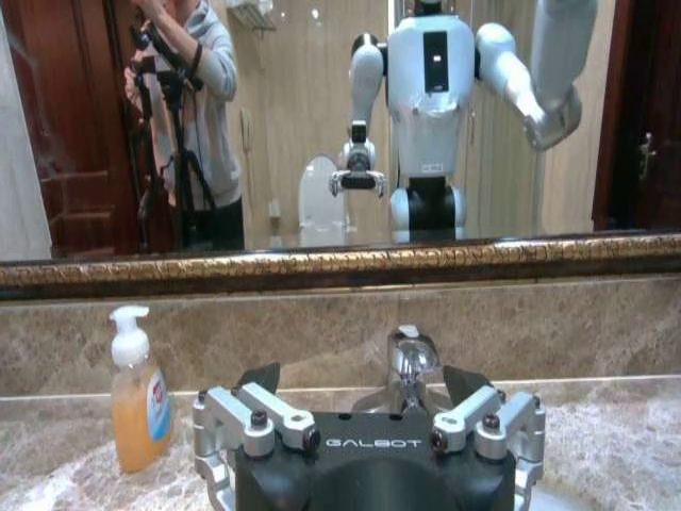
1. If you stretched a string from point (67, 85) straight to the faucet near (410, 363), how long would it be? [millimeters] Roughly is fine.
2016mm.
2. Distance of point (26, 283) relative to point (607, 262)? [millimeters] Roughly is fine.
860mm.
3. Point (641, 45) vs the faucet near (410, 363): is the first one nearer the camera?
No.
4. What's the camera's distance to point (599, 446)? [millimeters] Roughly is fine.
417mm.
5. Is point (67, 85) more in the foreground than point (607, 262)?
No.
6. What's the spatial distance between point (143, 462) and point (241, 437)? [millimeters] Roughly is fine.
400mm.
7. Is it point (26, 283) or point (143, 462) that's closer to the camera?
Point (143, 462).
